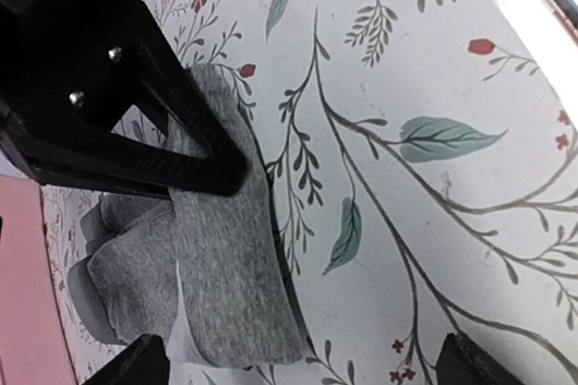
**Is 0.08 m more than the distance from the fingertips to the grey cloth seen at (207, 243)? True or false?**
true

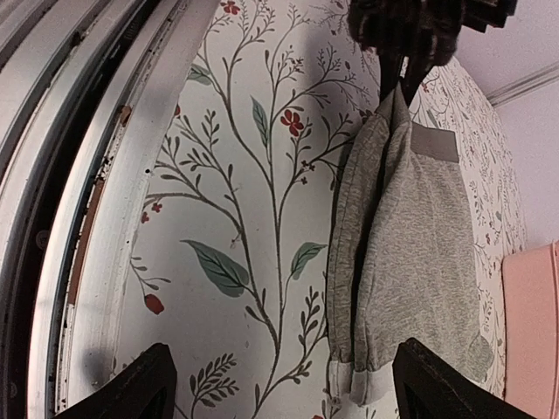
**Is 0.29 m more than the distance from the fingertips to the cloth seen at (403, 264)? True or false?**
true

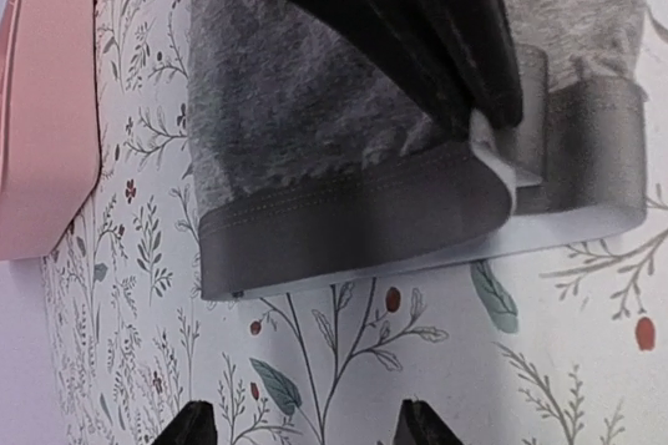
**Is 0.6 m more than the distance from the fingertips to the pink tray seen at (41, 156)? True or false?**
true

